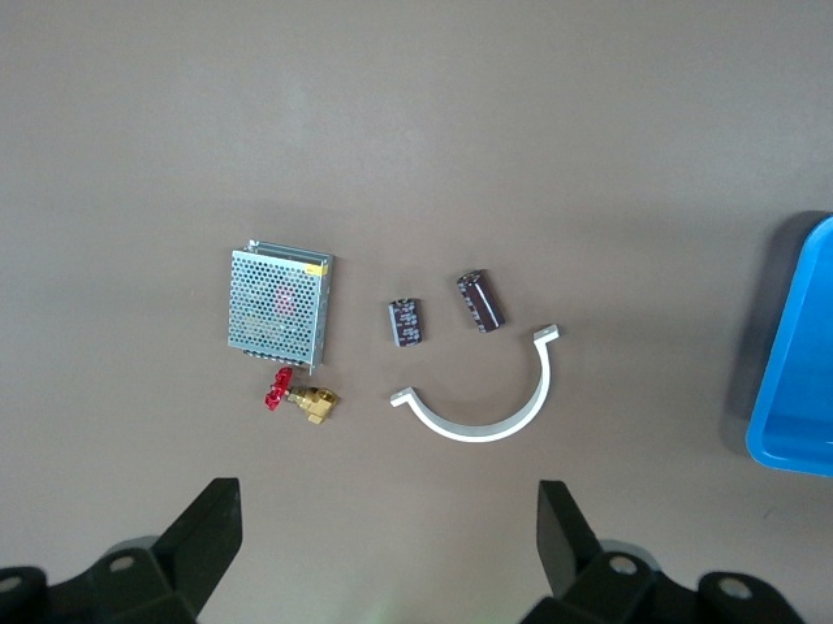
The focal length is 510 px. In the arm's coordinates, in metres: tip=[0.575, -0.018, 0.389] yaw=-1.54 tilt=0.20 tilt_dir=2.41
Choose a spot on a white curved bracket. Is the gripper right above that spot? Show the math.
White curved bracket: pixel (480, 434)
Going straight down, the gripper lands at: (459, 294)
Gap right in the picture: about 0.023 m
Gap up in the picture: about -0.163 m
Picture right, in the arm's axes = (cos(yaw), sin(yaw)) = (cos(-1.54), sin(-1.54)) = (0.031, -1.000)
Picture up, in the arm's axes = (-sin(yaw), cos(yaw)) = (1.000, 0.031)
Move = gap right * picture right + gap up * picture up = 0.023 * (0.031, -1.000) + (-0.163) * (1.000, 0.031) = (-0.162, -0.028) m
New position = tip + move = (0.575, -0.018) + (-0.162, -0.028) = (0.413, -0.046) m
Length of the move = sqrt((-0.162)^2 + (-0.028)^2) = 0.164 m
Lined up (within 0.02 m)? 0.164 >= 0.02, so no
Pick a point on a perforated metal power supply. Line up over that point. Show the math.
Perforated metal power supply: pixel (276, 306)
Going straight down, the gripper lands at: (459, 294)
Gap right in the picture: about -0.194 m
Gap up in the picture: about -0.011 m
Picture right, in the arm's axes = (cos(yaw), sin(yaw)) = (cos(-1.54), sin(-1.54)) = (0.031, -1.000)
Picture up, in the arm's axes = (-sin(yaw), cos(yaw)) = (1.000, 0.031)
Move = gap right * picture right + gap up * picture up = -0.194 * (0.031, -1.000) + (-0.011) * (1.000, 0.031) = (-0.017, 0.194) m
New position = tip + move = (0.575, -0.018) + (-0.017, 0.194) = (0.558, 0.176) m
Length of the move = sqrt((-0.017)^2 + 0.194^2) = 0.195 m
Lined up before moving (within 0.02 m)? 0.195 >= 0.02, so no
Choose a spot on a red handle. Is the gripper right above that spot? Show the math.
Red handle: pixel (279, 388)
Going straight down, the gripper lands at: (459, 294)
Gap right in the picture: about -0.199 m
Gap up in the picture: about -0.103 m
Picture right, in the arm's axes = (cos(yaw), sin(yaw)) = (cos(-1.54), sin(-1.54)) = (0.031, -1.000)
Picture up, in the arm's axes = (-sin(yaw), cos(yaw)) = (1.000, 0.031)
Move = gap right * picture right + gap up * picture up = -0.199 * (0.031, -1.000) + (-0.103) * (1.000, 0.031) = (-0.109, 0.196) m
New position = tip + move = (0.575, -0.018) + (-0.109, 0.196) = (0.466, 0.178) m
Length of the move = sqrt((-0.109)^2 + 0.196^2) = 0.224 m
Lined up (within 0.02 m)? 0.224 >= 0.02, so no
